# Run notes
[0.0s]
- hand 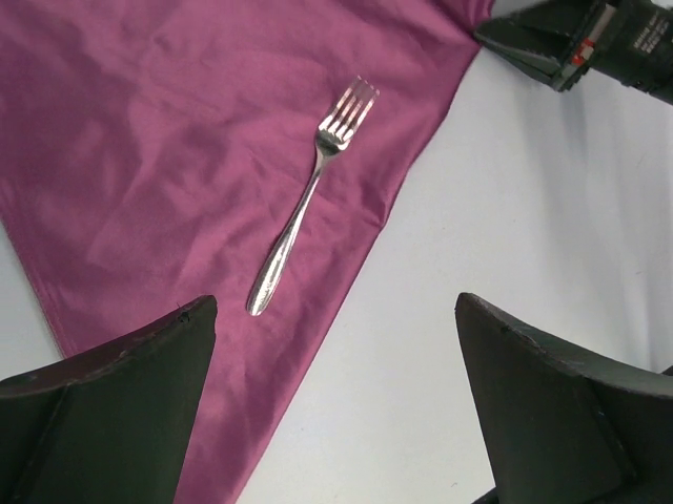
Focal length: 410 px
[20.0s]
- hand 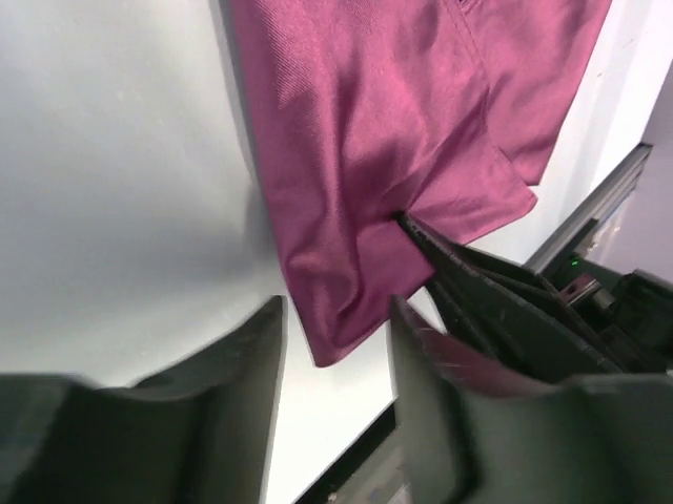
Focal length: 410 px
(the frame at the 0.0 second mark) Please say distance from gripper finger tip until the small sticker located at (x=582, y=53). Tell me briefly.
Estimated at 31.4 centimetres.
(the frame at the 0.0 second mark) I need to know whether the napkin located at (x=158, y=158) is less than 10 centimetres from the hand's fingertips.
nope
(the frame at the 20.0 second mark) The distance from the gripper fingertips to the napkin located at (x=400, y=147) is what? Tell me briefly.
Looks like 6.6 centimetres.
